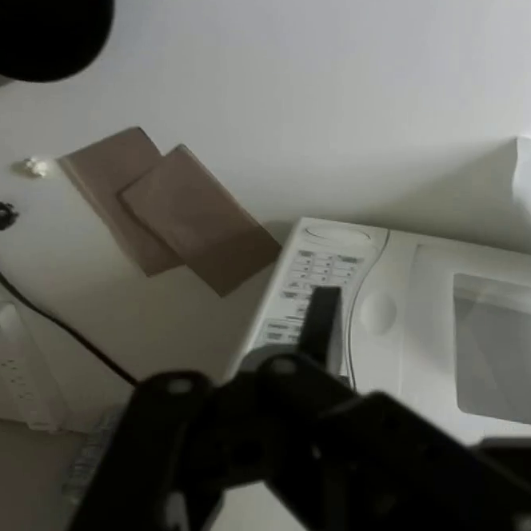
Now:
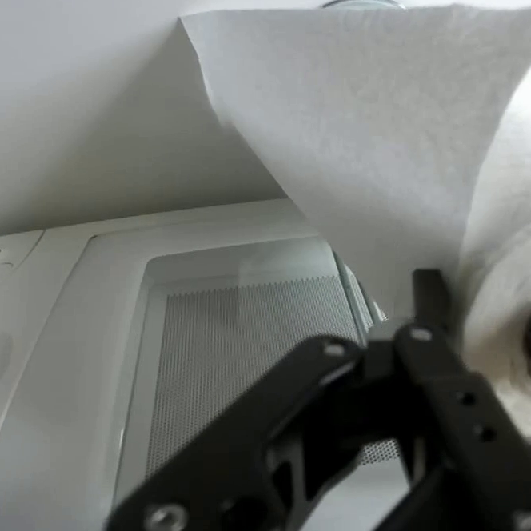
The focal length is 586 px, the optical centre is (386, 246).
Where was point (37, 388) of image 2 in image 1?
[412, 332]
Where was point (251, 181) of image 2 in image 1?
[510, 236]
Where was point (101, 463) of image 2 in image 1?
[451, 382]
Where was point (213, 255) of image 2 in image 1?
[487, 282]
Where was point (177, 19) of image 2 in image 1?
[514, 137]
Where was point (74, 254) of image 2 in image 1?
[410, 254]
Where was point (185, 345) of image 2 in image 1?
[474, 333]
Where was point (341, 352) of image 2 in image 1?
on the gripper
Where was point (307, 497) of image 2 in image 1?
on the gripper
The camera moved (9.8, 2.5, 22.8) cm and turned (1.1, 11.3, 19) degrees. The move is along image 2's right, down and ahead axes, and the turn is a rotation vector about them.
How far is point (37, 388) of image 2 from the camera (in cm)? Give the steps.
Match in image 1: (412, 332)
Lens distortion: small
With the camera's turn undone = (412, 332) rotated by (-1.1, -11.3, -19) degrees = (327, 350)
Shift in x = 327 - 37 = 290 px
Pixels from centre = 327 - 386 = -59 px
Depth = (focal length * move right - pixels from centre * move ahead) / shift = (586 * 9.8 - (-59) * 22.8) / 290 = (5742.8 - (-1345.2)) / 290 = 7088 / 290 = 24.4 cm
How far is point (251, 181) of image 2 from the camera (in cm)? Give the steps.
Match in image 1: (510, 236)
Lens distortion: small
With the camera's turn undone = (510, 236) rotated by (-1.1, -11.3, -19) degrees = (387, 227)
Shift in x = 387 - 251 = 136 px
Pixels from centre = 387 - 386 = 1 px
Depth = (focal length * move right - pixels from centre * move ahead) / shift = (586 * 9.8 - 1 * 22.8) / 136 = (5742.8 - 22.8) / 136 = 5720 / 136 = 42.1 cm
